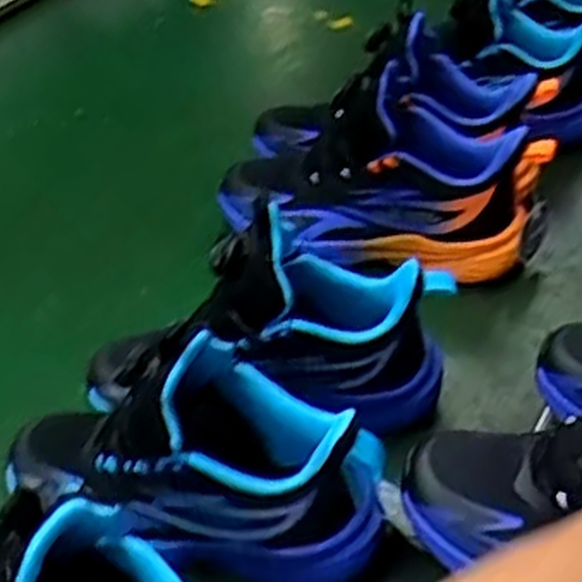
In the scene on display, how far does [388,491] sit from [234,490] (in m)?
0.11

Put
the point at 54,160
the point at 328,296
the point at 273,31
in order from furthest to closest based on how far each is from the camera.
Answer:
the point at 273,31 > the point at 54,160 > the point at 328,296

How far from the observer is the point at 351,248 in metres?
0.76

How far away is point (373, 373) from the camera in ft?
1.97

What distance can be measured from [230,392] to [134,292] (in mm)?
272

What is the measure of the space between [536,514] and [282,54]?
942 mm

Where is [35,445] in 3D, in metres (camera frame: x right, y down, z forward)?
(-0.154, 0.093, 0.592)

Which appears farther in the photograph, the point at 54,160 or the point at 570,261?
the point at 54,160

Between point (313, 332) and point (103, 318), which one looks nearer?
point (313, 332)

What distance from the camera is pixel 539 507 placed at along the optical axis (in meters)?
0.48

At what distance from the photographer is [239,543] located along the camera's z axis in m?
0.53

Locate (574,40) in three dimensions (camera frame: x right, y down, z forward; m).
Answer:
(0.254, -0.225, 0.855)

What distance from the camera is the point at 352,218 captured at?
743 mm

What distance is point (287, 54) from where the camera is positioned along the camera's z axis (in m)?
1.31

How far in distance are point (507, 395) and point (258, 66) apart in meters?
0.83

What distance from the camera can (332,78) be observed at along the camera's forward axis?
1289 millimetres

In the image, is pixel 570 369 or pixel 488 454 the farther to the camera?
pixel 570 369

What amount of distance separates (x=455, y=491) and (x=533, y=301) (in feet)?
0.92

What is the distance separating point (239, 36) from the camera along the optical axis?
1335mm

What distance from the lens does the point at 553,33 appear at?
0.87 m

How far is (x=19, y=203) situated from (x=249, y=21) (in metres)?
0.45

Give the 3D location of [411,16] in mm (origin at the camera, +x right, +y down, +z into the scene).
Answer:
(93, -212, 741)

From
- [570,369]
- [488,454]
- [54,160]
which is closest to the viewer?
[488,454]
